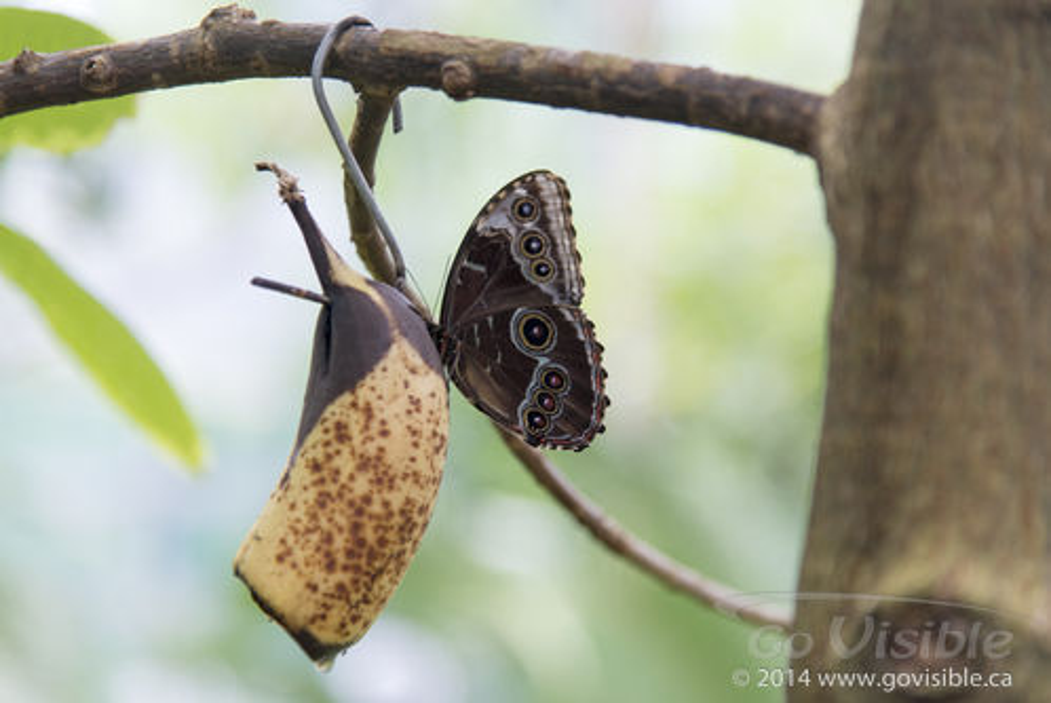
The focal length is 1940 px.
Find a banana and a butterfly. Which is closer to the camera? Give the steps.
Banana: pixel (349, 459), depth ~ 45.9 cm
Butterfly: pixel (524, 319), depth ~ 51.2 cm
Depths: 45.9 < 51.2
Closer to the camera: banana
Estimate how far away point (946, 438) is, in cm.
37.4
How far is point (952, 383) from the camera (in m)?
0.375
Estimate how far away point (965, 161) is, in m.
0.375
